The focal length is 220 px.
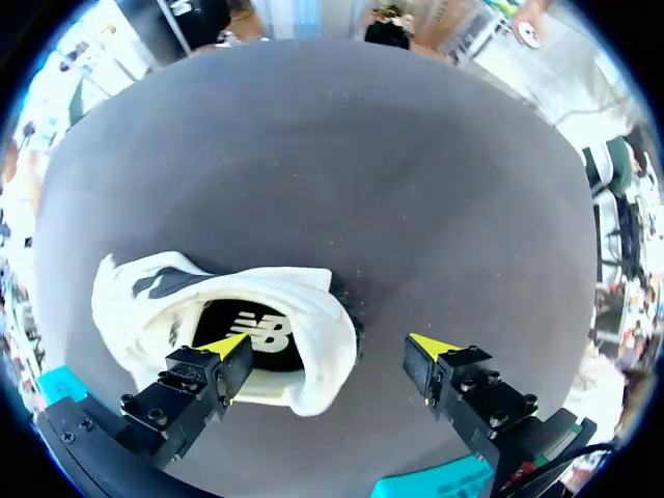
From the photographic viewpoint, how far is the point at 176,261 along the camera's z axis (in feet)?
0.578

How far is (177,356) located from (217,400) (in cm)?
2.3

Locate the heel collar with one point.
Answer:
(316, 333)

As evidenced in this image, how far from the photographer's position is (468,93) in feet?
0.698

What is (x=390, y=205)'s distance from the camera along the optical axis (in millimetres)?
200

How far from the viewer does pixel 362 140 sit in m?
0.201

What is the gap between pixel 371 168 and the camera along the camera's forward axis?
7.88 inches

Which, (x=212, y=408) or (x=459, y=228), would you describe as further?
(x=459, y=228)

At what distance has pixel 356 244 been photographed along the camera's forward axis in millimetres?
197

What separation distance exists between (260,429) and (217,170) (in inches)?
11.50

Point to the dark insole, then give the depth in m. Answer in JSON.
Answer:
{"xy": [259, 337], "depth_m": 0.150}

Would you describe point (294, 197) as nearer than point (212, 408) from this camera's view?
No

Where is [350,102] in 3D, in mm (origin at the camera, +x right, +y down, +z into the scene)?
(22, -169, 202)

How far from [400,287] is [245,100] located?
10.59 inches

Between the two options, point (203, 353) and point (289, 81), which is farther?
point (289, 81)

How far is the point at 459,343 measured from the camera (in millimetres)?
199

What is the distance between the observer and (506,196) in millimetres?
209

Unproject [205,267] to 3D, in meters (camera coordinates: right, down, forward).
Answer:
(-0.121, 0.013, 0.190)

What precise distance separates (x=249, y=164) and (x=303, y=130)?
0.213 feet
